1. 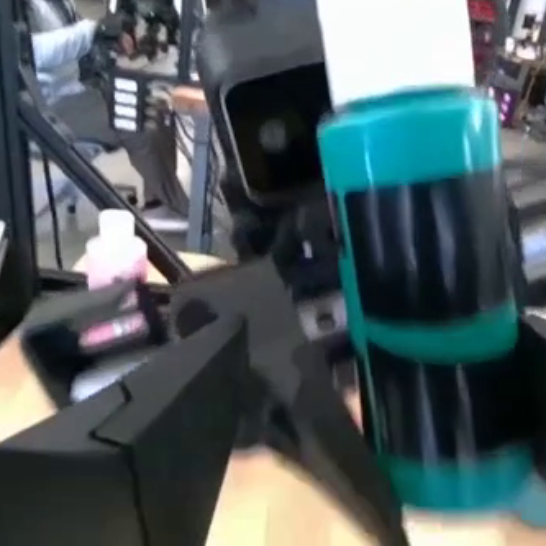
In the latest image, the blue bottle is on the right.
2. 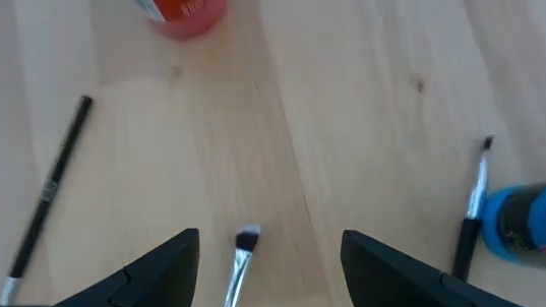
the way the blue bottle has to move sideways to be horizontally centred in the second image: left.
